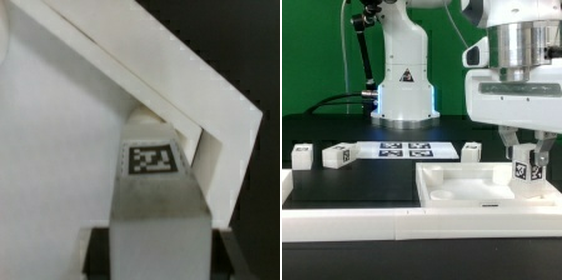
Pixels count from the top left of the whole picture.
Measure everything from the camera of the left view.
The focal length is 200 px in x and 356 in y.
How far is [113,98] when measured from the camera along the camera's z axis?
0.142 m

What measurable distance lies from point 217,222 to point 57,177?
0.116 metres

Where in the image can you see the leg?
(155, 206)

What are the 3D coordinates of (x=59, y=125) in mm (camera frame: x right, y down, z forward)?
(-59, -5, 142)

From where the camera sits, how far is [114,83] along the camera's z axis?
0.140 m

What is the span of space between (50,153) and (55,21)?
0.197 feet

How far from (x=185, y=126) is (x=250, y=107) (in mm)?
42

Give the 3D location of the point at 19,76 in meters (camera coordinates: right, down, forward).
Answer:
(-0.083, -0.023, 0.135)

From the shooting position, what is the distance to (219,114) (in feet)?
0.401

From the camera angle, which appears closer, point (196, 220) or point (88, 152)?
point (196, 220)

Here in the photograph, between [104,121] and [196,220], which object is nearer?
[196,220]

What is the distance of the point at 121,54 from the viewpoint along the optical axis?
11.1cm

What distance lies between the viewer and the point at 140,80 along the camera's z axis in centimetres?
11.4

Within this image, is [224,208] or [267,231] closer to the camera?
[224,208]

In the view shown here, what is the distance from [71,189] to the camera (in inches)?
5.91

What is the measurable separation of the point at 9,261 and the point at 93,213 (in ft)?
0.227

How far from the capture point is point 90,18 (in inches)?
4.20

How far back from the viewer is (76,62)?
0.447 ft
